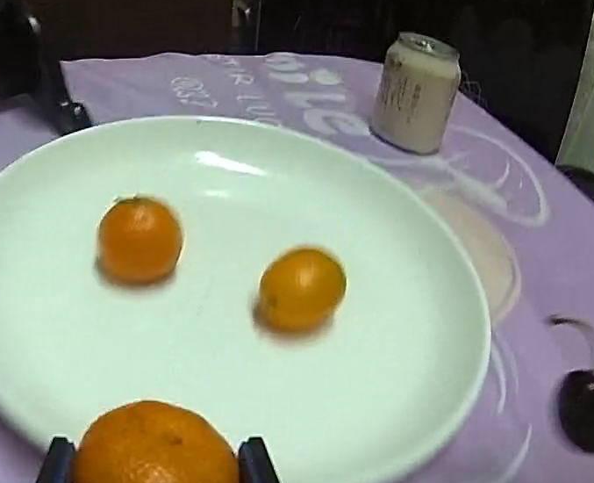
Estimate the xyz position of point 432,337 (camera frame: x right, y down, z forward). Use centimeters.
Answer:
(6.8, 4.4, 25.7)

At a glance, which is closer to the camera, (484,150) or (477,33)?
(484,150)

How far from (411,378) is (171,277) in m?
0.125

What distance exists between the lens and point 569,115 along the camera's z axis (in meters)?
1.431

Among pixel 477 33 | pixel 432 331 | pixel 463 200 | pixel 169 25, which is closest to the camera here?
pixel 432 331

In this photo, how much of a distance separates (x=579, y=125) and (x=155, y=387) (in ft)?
5.412

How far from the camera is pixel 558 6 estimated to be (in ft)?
3.976

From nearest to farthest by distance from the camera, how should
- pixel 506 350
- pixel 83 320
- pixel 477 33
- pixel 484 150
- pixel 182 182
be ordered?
pixel 83 320 → pixel 506 350 → pixel 182 182 → pixel 484 150 → pixel 477 33

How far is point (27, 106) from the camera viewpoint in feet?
1.267

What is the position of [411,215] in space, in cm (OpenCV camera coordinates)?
(6.8, -1.6, 31.2)

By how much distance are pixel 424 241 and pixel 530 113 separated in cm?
128.0

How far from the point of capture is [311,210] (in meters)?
0.327

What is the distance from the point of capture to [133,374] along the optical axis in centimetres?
20.9

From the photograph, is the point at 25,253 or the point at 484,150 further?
the point at 484,150

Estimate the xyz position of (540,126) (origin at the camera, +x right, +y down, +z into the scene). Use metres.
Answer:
(0.712, -0.338, 1.415)

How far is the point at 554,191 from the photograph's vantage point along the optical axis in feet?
1.485

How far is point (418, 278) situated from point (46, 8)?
3.034 ft

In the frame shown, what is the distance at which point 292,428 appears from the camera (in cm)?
20.7

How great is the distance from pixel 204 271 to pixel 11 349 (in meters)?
0.106

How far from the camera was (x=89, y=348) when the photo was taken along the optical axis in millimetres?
213

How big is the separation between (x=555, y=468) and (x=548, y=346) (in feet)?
0.271

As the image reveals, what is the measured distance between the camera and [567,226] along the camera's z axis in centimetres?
40.9

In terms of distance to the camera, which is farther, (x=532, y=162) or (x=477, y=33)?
(x=477, y=33)
